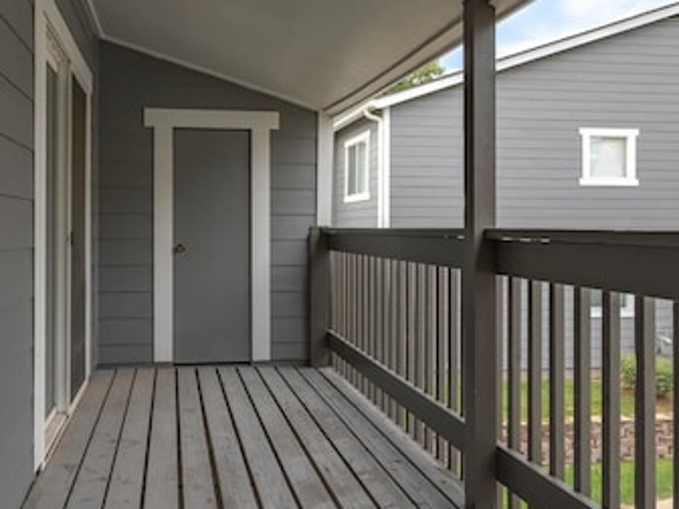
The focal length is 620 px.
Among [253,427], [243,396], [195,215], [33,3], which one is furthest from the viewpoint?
[195,215]

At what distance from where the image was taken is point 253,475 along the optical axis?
8.58ft

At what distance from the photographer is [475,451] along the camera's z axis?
246cm

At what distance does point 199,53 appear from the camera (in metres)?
4.22

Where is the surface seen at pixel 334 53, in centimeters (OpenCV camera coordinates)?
(-5, -117, 362)

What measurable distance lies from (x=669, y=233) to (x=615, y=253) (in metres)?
0.21

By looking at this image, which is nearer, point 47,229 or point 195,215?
point 47,229

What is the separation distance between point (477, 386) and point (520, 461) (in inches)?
11.8

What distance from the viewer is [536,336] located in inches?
92.0

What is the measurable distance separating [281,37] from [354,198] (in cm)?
327

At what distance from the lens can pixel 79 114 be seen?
3.65 metres

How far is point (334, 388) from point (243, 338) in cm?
93

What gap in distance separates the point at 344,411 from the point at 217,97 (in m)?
2.50

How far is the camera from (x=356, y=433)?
329 centimetres

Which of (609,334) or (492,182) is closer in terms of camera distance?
(609,334)

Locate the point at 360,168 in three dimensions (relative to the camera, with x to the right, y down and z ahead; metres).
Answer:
(0.19, -0.91, 6.66)

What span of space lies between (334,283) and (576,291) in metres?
2.82

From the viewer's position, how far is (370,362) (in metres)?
3.85

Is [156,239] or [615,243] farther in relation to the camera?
[156,239]

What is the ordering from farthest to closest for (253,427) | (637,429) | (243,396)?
(243,396), (253,427), (637,429)

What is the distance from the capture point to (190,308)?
4627 millimetres

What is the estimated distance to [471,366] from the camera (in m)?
2.51

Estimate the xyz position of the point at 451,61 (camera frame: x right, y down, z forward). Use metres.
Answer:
(1.94, -3.48, 11.53)
